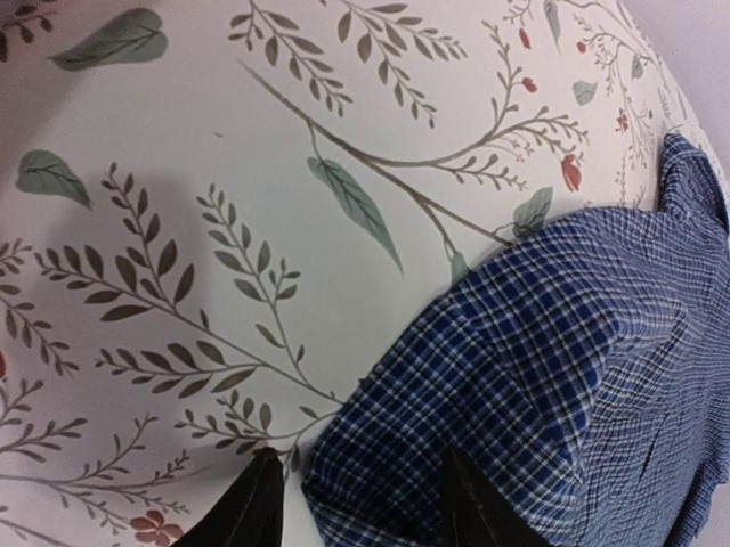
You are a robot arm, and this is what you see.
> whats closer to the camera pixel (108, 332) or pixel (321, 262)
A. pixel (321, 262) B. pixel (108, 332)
B. pixel (108, 332)
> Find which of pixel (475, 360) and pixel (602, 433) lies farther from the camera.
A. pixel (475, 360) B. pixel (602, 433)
B. pixel (602, 433)
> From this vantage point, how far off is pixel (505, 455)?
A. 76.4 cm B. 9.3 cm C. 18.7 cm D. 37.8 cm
B. 9.3 cm
